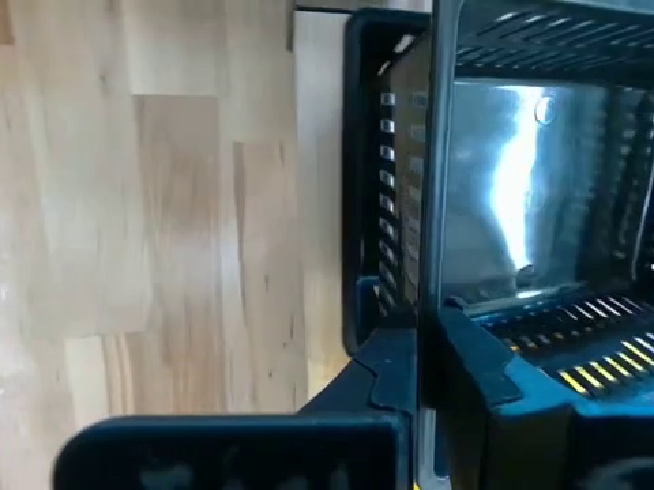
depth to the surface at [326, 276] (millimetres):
253
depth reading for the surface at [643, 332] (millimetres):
211
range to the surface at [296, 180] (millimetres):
238
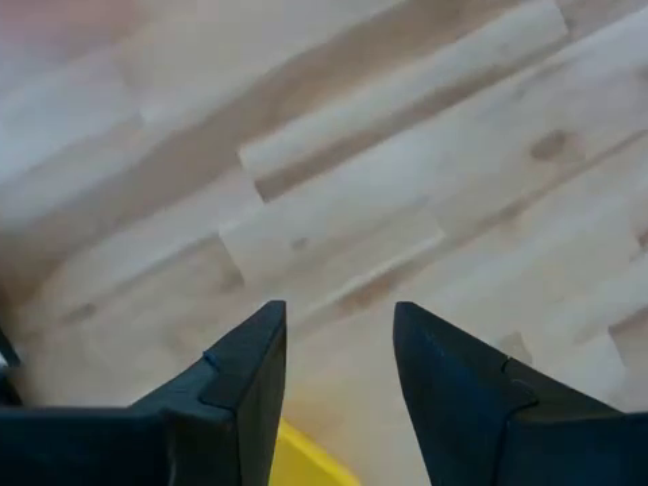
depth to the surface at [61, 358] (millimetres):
313
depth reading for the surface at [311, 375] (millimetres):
337
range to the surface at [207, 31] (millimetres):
315
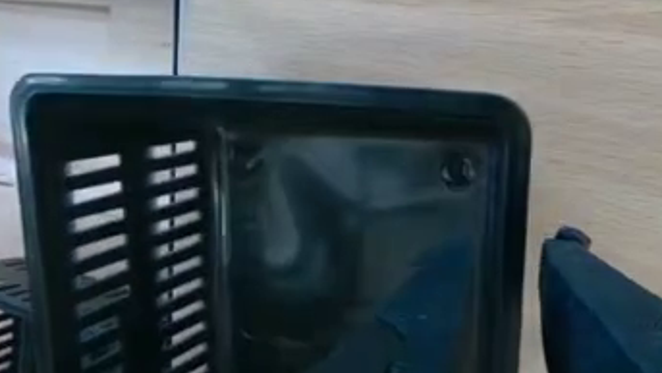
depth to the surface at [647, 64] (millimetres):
142
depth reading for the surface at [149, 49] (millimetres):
257
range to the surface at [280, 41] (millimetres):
183
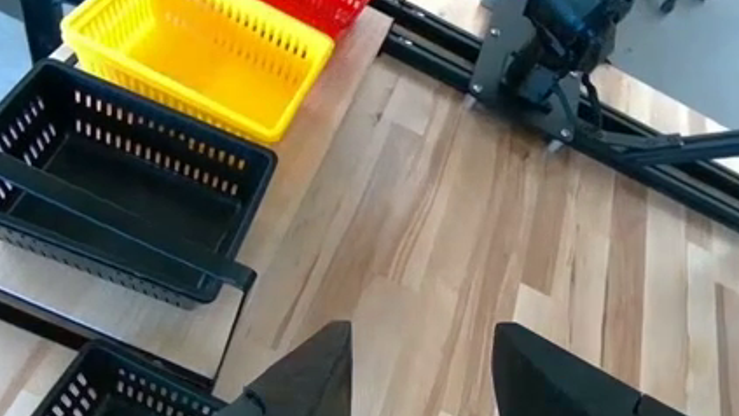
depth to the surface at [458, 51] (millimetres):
649
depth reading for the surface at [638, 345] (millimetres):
515
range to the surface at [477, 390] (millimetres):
441
